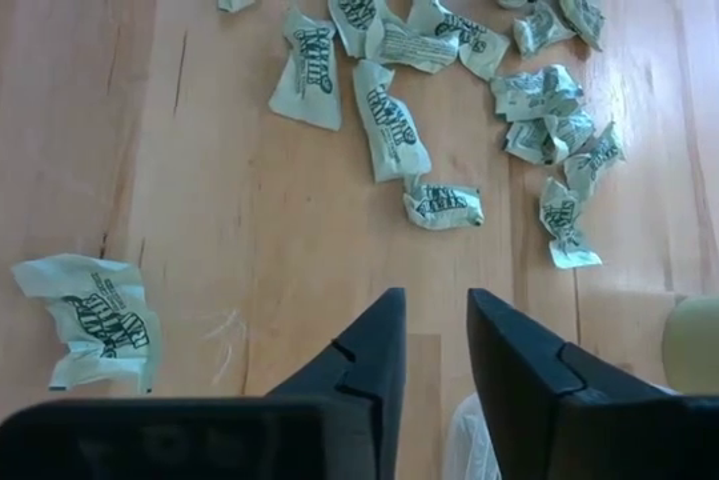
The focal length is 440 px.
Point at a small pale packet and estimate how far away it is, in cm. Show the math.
Location: (89, 288)
Opposite edges: (71, 255), (111, 378)
Size in the image = sqrt((111 - 71)^2 + (378 - 255)^2) = 129 px
Actual size: about 4.4 cm
Depth = focal length * actual size / size in the image = 440 * 4.4 / 129 = 15.0 cm
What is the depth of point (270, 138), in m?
0.189
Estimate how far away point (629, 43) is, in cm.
30.3
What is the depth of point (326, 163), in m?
0.198
